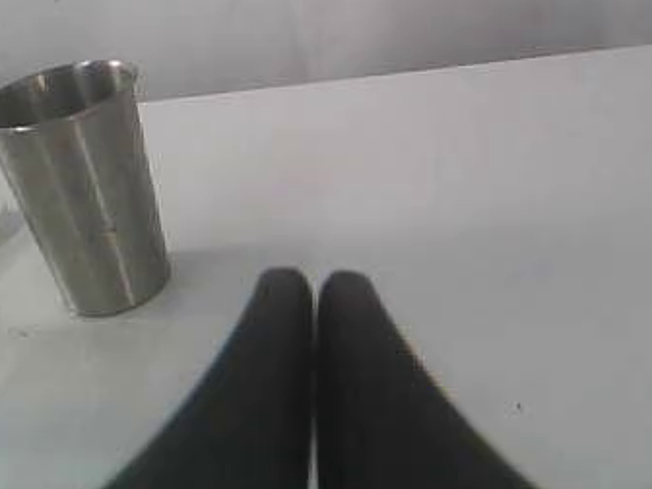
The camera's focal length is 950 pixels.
In standard image coordinates, is the x value of the tall tapered stainless steel tumbler greater than half the image width?
Options: yes | no
=> no
Stitching this image onto the left end of a panorama, would the tall tapered stainless steel tumbler sit nearer the stitch line than the far edge?
Options: no | yes
=> no
